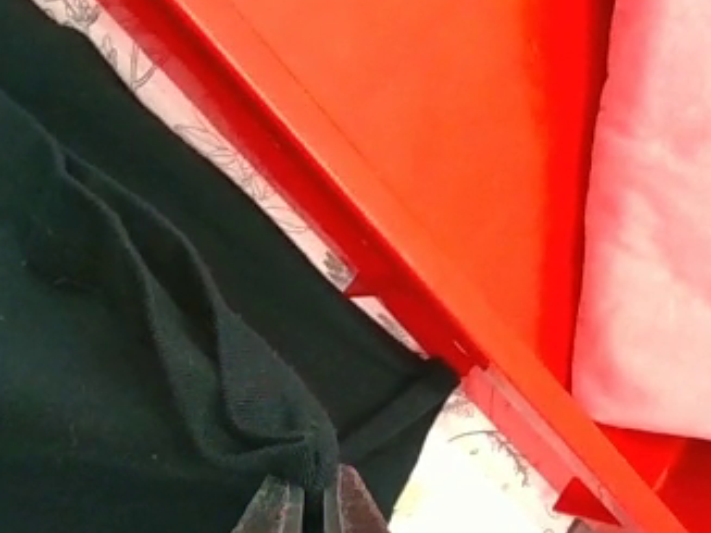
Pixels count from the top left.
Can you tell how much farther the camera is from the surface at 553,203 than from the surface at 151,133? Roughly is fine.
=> ~10 cm.
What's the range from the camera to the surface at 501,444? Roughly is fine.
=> ~38 cm.
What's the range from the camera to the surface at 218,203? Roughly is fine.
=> ~31 cm.
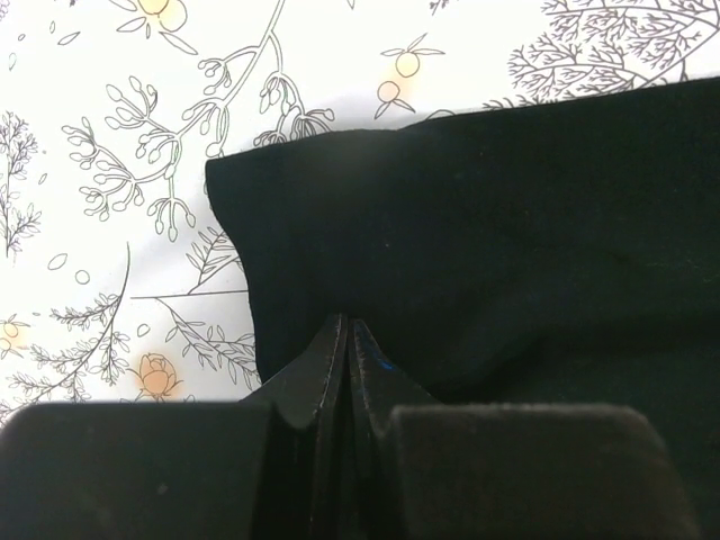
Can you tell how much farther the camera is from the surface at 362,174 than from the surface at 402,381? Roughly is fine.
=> ~4 cm.
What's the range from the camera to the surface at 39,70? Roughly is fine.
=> ~15 cm.
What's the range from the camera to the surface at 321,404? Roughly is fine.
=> ~8 cm.
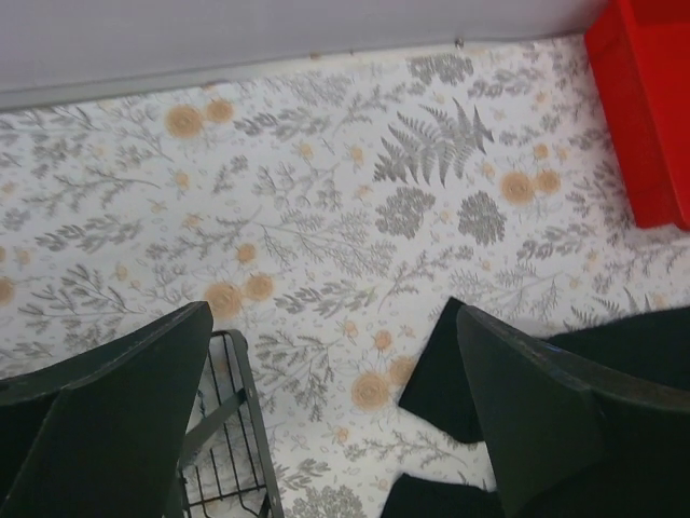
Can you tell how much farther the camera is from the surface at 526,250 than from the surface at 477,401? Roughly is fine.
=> ~35 cm.
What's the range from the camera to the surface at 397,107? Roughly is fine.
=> ~49 cm.
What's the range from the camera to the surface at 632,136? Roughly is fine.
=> ~48 cm.
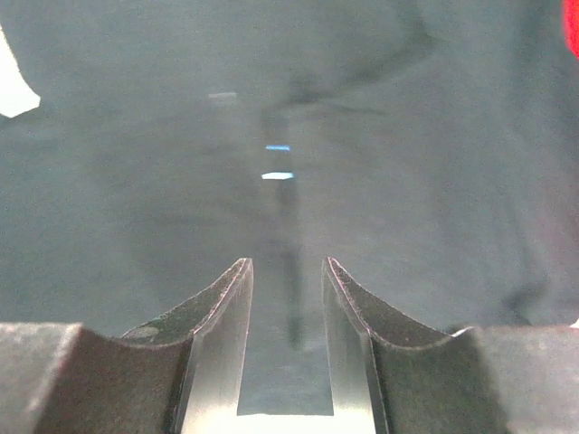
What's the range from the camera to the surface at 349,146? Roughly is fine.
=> ~24 cm.
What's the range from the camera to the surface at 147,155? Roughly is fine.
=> ~22 cm.
